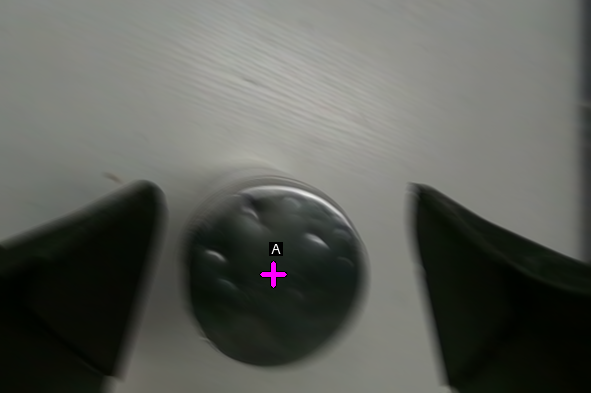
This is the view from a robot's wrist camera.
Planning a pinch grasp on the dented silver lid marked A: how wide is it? roughly 5.7 cm
